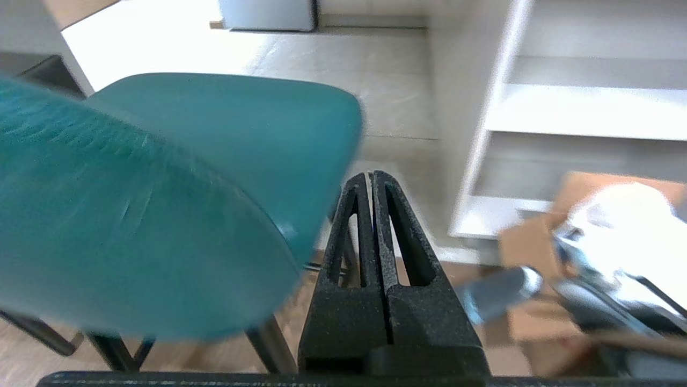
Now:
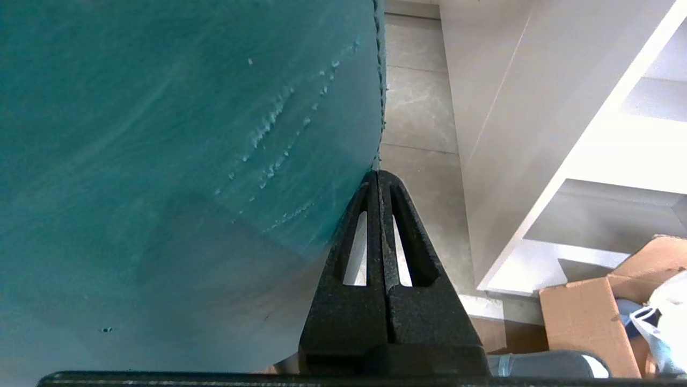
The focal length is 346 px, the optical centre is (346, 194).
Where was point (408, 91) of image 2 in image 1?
[400, 92]
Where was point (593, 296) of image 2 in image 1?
[536, 229]
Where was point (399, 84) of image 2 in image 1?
[391, 87]
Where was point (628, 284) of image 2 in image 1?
[562, 216]
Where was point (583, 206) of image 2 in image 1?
[543, 169]
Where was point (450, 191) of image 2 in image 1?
[435, 170]
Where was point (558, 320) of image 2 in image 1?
[511, 250]
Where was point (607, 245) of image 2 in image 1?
[561, 198]
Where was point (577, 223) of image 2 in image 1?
[538, 183]
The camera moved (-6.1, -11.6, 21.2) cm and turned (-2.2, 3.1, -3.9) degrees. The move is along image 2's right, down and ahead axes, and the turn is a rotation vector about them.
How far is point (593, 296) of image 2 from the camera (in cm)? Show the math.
Match in image 1: (536, 229)
Lens distortion: small
Corrected for the turn = (536, 229) rotated by (2.2, -3.1, 3.9) degrees = (509, 227)
Shift in x = 509 - 593 = -84 px
Pixels from centre = 509 - 346 = 163 px
Depth = (focal length * move right - pixels from centre * move ahead) / shift = (346 * (-6.1) - 163 * 21.2) / (-84) = (-2110.6 - 3455.6) / (-84) = -5566.2 / (-84) = 66.3 cm
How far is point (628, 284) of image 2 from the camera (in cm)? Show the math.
Match in image 1: (562, 216)
Lens distortion: small
Corrected for the turn = (562, 216) rotated by (2.2, -3.1, 3.9) degrees = (535, 216)
Shift in x = 535 - 628 = -93 px
Pixels from centre = 535 - 346 = 189 px
Depth = (focal length * move right - pixels from centre * move ahead) / shift = (346 * (-6.1) - 189 * 21.2) / (-93) = (-2110.6 - 4006.8) / (-93) = -6117.4 / (-93) = 65.8 cm
